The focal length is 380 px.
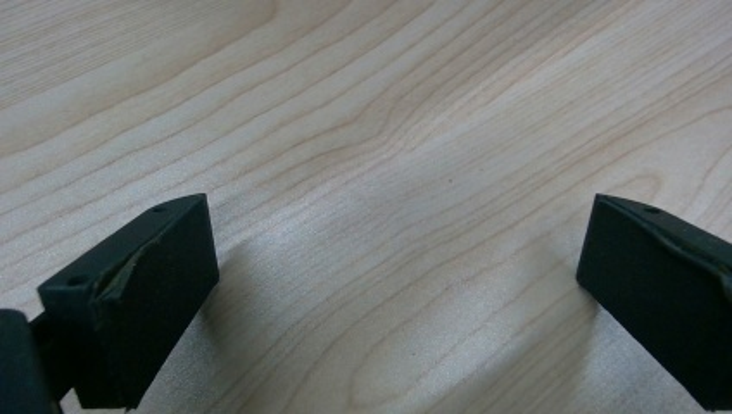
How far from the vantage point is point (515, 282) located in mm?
122

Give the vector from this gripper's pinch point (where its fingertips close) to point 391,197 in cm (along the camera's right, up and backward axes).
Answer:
(-0.1, 1.0, -2.0)

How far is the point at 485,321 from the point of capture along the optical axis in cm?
11.7

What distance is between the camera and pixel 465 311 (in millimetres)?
118

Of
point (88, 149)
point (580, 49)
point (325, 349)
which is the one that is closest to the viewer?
point (325, 349)

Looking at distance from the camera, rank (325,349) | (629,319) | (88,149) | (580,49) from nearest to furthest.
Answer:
(629,319)
(325,349)
(88,149)
(580,49)

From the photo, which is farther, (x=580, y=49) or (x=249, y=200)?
(x=580, y=49)

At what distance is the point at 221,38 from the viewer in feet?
0.527

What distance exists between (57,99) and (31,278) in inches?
2.84

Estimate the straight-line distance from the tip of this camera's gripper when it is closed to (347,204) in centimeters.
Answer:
2.6

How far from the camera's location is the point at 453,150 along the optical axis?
14.1 cm

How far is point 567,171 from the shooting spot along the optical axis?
139 mm

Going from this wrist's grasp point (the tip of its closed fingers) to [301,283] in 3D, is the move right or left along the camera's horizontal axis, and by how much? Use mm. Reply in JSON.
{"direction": "left", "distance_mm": 31}

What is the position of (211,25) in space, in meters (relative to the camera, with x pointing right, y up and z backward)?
(-0.067, 0.080, -0.163)

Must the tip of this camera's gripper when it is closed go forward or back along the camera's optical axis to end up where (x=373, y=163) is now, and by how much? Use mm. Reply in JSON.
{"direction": "forward", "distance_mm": 26}

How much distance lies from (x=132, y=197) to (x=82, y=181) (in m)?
0.020

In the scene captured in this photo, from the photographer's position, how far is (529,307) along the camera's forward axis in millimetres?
119

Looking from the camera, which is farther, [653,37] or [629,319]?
[653,37]

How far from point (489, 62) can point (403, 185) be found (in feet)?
0.236

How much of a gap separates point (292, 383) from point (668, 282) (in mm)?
96

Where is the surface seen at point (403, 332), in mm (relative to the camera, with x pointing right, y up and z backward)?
(12, -39, -115)

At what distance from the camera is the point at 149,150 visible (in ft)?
0.450

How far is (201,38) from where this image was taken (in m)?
0.160

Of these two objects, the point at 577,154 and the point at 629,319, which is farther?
the point at 577,154

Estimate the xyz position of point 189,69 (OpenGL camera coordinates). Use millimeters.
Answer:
(-72, 56, -153)

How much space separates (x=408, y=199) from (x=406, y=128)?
0.030 metres

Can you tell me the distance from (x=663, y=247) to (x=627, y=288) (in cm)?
1.5
